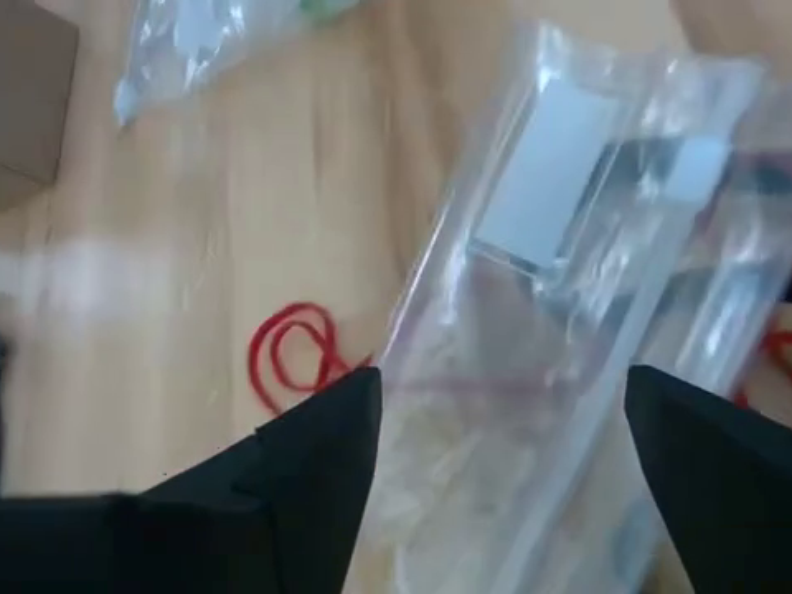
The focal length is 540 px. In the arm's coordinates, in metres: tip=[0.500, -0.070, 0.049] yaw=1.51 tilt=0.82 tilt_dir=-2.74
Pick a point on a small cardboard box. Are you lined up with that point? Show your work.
Small cardboard box: at (0, 84)
Where the gripper would land if it went straight down: (561, 419)
Offset right in the image ≈ -0.265 m
Offset up in the image ≈ 0.180 m
Image right, in the arm's axes = (cos(yaw), sin(yaw)) = (cos(1.51), sin(1.51)) = (0.061, 0.998)
Image up, in the arm's axes = (-sin(yaw), cos(yaw)) = (-0.998, 0.061)
Move = offset right × image right + offset up × image up = -0.265 × (0.061, 0.998) + 0.180 × (-0.998, 0.061) = (-0.196, -0.253) m
New position = tip + move = (0.500, -0.070) + (-0.196, -0.253) = (0.304, -0.323) m
Length of the move = √((-0.196)² + (-0.253)²) = 0.320 m
Lined up (within 0.02 m)? 0.320 ≥ 0.02, so no
